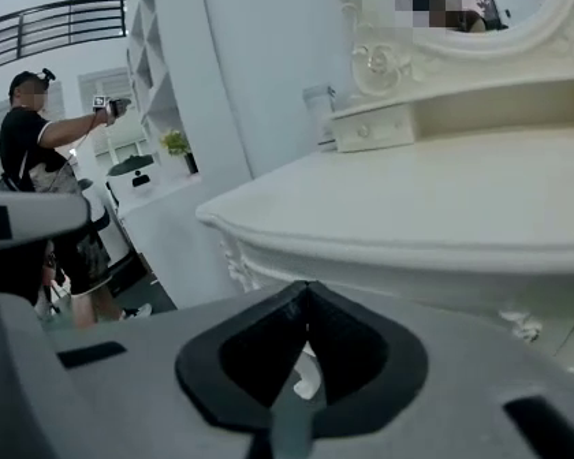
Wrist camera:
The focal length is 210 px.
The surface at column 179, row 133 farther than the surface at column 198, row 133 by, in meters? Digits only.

0.144

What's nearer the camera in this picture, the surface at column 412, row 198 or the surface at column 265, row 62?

surface at column 412, row 198

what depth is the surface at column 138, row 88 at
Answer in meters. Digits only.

1.043

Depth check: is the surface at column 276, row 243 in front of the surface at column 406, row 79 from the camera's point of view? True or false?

True

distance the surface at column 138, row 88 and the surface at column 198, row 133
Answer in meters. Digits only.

0.885

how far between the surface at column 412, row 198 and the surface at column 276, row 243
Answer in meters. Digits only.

0.123

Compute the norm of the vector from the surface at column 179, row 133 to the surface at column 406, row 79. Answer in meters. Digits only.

1.044

